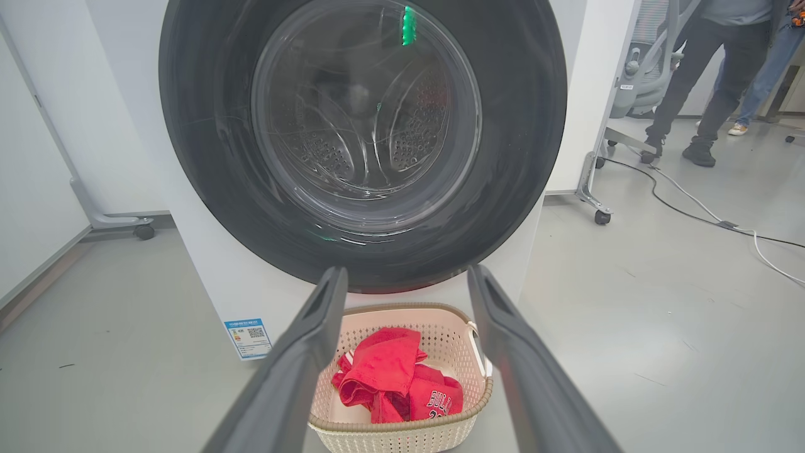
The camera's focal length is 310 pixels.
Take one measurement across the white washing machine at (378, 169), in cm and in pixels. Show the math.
Physical span ≈ 51.4 cm
Edges: (157, 169), (551, 169)
Apparent span = 551 − 157 = 394 px
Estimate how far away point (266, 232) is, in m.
0.436
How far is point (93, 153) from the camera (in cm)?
87.3
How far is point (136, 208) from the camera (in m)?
0.983
